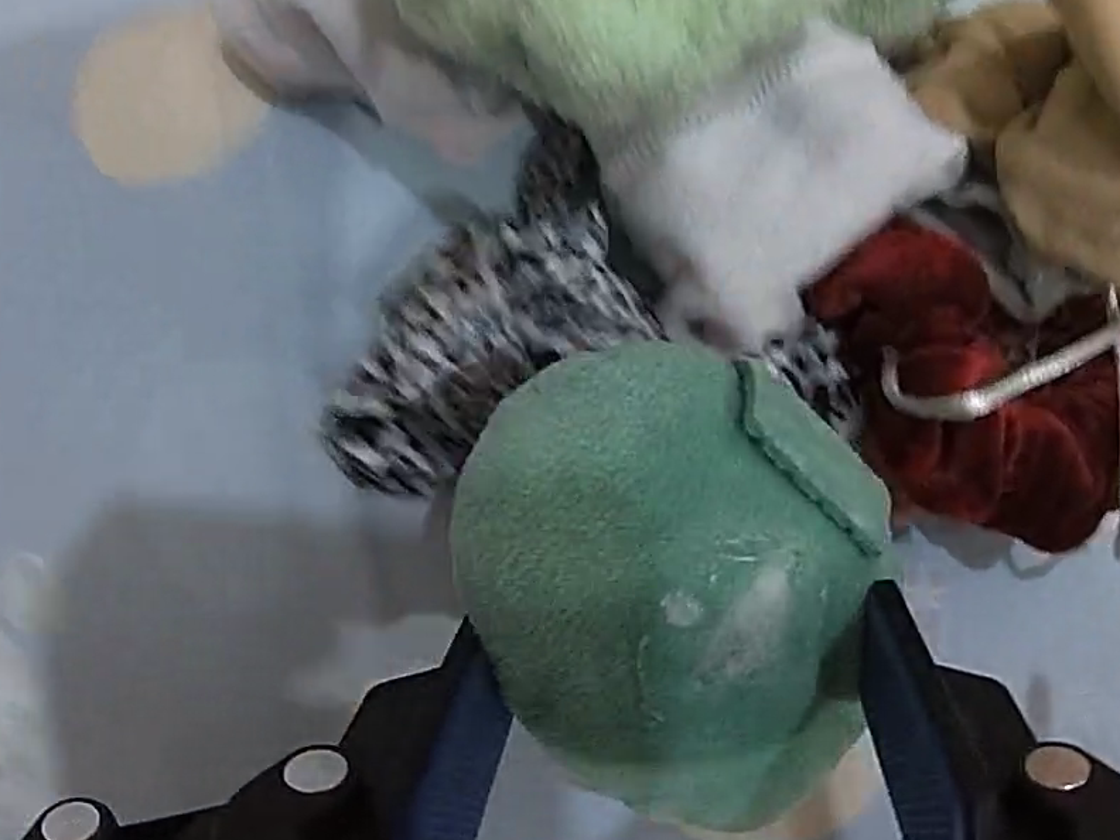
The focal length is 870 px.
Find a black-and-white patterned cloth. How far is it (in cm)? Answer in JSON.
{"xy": [481, 335], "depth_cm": 13.7}
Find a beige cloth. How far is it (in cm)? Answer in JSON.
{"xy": [1078, 120], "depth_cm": 13.7}
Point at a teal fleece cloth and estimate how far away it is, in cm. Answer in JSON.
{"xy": [665, 573], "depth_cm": 10.1}
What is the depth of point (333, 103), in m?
0.168
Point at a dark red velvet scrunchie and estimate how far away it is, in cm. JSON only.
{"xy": [1040, 467], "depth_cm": 15.4}
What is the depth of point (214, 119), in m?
0.159
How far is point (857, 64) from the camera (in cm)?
15.9
